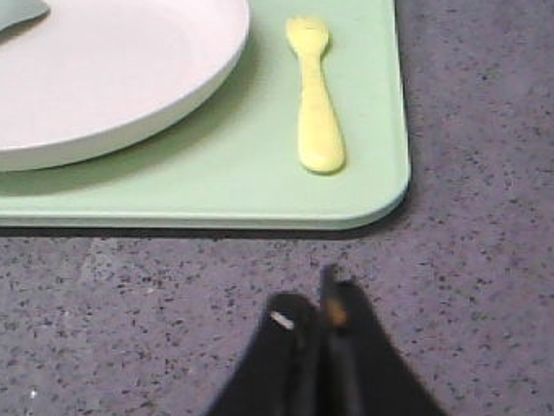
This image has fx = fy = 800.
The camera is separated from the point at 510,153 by 0.38 m.
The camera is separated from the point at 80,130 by 0.41 m.
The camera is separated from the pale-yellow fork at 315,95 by 0.42 m.
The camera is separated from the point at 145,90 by 0.43 m.
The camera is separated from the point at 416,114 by 0.41 m.
